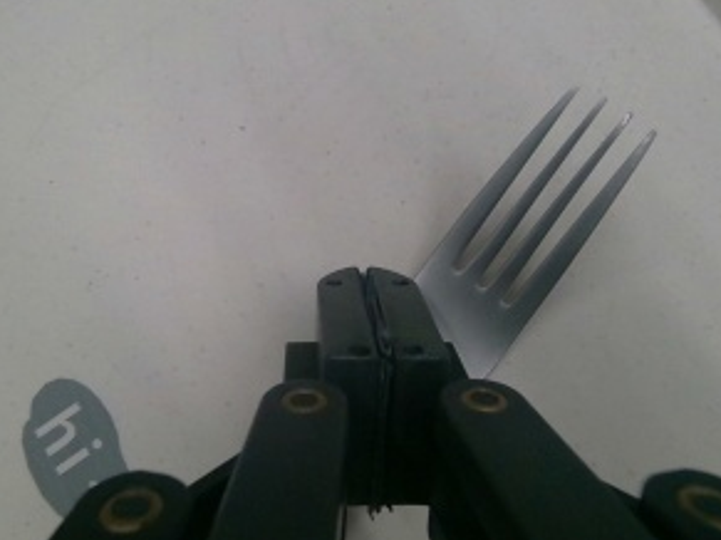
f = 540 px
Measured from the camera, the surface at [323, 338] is 8.1 cm away.
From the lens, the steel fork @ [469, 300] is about 11.9 cm away.
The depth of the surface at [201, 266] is 11.9 cm.
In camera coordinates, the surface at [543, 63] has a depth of 13.8 cm.
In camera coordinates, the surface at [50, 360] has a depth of 11.1 cm.
